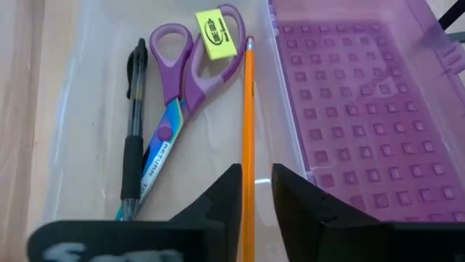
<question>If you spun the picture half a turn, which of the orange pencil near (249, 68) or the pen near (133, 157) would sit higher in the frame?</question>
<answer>the pen</answer>
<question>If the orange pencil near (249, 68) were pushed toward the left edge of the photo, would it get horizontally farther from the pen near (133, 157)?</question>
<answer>no</answer>
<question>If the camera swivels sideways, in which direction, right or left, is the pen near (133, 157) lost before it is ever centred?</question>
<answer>right</answer>
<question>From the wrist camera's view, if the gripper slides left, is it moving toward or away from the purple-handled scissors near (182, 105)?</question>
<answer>toward</answer>
